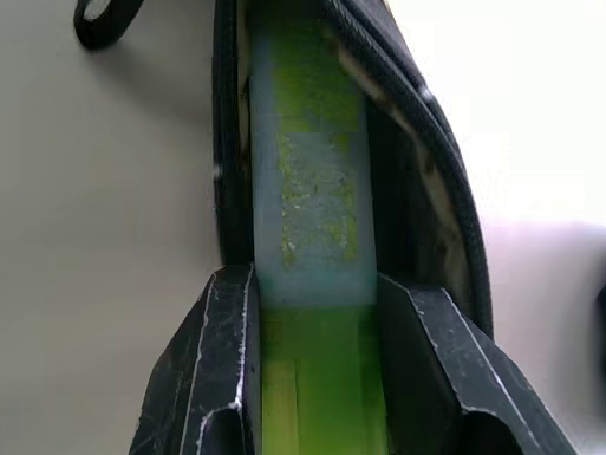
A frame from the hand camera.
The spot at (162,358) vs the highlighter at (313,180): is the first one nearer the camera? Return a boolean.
True
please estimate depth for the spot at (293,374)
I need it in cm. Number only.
8.5
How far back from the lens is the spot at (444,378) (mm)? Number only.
62
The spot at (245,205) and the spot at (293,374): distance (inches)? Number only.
1.3
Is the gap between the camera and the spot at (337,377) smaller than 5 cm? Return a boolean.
False
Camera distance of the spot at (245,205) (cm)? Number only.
9.3
